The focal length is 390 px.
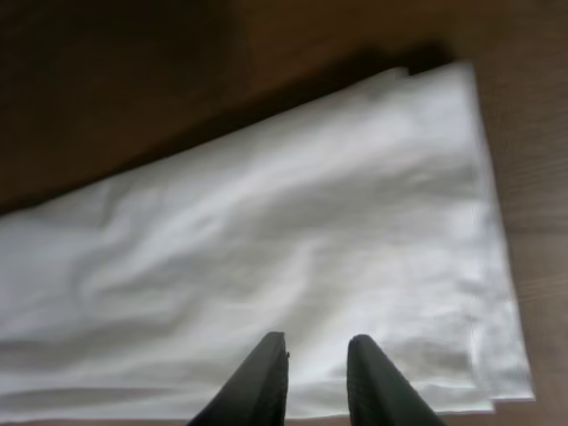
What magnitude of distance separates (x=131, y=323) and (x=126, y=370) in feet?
0.158

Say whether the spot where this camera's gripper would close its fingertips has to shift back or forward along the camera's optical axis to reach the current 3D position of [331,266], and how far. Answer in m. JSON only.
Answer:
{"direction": "forward", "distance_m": 0.095}

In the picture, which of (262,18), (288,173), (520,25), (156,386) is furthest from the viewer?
(156,386)

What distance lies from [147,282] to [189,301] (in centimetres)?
2.8

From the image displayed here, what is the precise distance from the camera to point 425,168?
6.12 inches

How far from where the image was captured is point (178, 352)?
25.2cm

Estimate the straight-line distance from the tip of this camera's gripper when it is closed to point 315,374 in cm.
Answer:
14.3

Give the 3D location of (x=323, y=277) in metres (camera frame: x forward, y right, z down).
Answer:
(0.194, 0.021, 0.033)

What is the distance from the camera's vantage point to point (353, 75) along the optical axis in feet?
0.489

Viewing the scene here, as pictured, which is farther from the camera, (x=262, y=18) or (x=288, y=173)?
(x=288, y=173)

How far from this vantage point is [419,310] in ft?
0.607

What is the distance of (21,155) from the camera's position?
0.220 meters

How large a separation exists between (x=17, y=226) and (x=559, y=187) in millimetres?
290

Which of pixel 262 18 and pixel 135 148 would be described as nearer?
pixel 262 18

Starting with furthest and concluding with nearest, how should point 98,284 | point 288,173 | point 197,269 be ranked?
1. point 98,284
2. point 197,269
3. point 288,173

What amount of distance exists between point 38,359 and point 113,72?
0.238 m

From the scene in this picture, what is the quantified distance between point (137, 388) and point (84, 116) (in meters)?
0.193

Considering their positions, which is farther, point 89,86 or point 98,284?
point 98,284

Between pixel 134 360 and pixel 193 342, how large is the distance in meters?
0.056

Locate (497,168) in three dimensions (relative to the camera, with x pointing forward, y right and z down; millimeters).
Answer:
(146, 86, -18)

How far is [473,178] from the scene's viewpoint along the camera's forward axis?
0.151m

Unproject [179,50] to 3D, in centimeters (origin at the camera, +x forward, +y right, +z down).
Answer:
(16.7, -4.4, -6.9)

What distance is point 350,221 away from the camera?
176 mm

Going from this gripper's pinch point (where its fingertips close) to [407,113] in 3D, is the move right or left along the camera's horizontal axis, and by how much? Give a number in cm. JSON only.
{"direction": "right", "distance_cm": 4.1}

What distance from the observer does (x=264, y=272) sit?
0.669 feet

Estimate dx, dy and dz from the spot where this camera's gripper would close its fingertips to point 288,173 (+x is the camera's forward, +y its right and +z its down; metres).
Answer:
(0.081, -0.006, -0.053)

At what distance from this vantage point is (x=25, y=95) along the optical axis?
0.662ft
